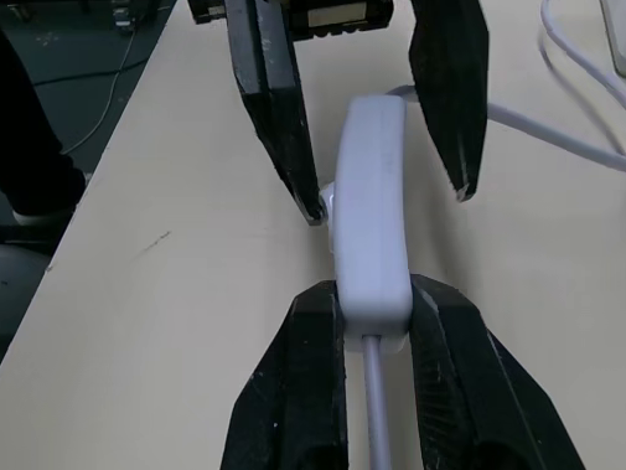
Operator: Estimate depth: the point at 450,226. Answer in a sentence.
Robot: The depth at the point at 450,226 is 20.8 centimetres.
Operator: The switch at 371,218 — depth? Answer in a sentence.
Robot: The switch at 371,218 sits 9.5 centimetres from the camera.
Operator: How much farther from the camera is the point at 558,55 than the point at 371,315? Answer in a sentence.
Robot: The offset in depth of the point at 558,55 relative to the point at 371,315 is 19.3 centimetres.
Operator: Checking: how far is the point at 144,132 from my camera right now? Answer in a sentence.
Robot: In this image, the depth of the point at 144,132 is roughly 25.3 centimetres.
Operator: How far does the point at 72,306 lie from the point of view of this shot? Answer in a sentence.
Robot: Looking through the camera, the point at 72,306 is about 19.4 centimetres away.
Operator: Distance of the point at 99,216 from the lens? Answer in a sentence.
Robot: In this image, the depth of the point at 99,216 is roughly 22.1 centimetres.
Operator: From the camera, how far is the point at 229,26? Answer in a sentence.
Robot: The camera sees the point at 229,26 at a depth of 12.2 centimetres.
